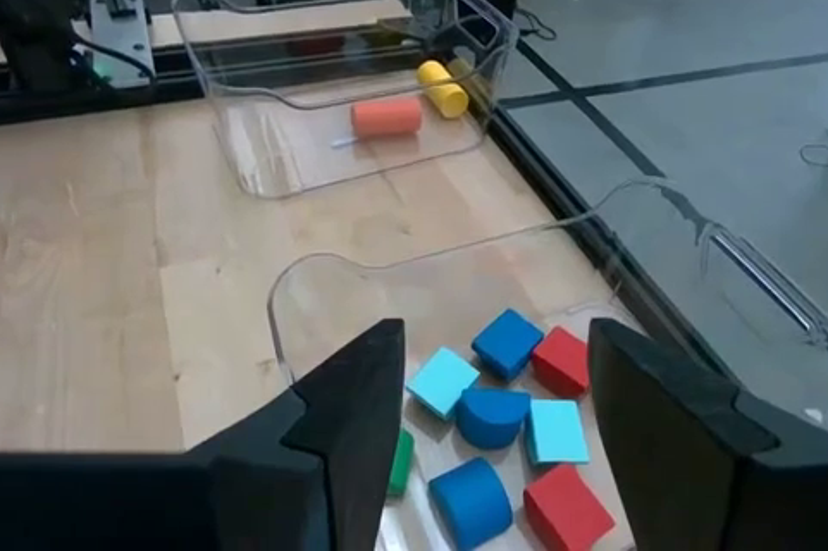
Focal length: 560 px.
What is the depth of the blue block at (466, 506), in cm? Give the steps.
Physical span ≈ 3.3 cm
Edges: (443, 518), (503, 488)
Span in pixels = sqrt((503 - 443)^2 + (518 - 488)^2) = 67 px
Depth = focal length * physical span / span in pixels = 560 * 3.3 / 67 = 27.6 cm
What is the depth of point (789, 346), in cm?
28.9
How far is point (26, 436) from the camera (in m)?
0.299
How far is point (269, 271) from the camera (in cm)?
39.6
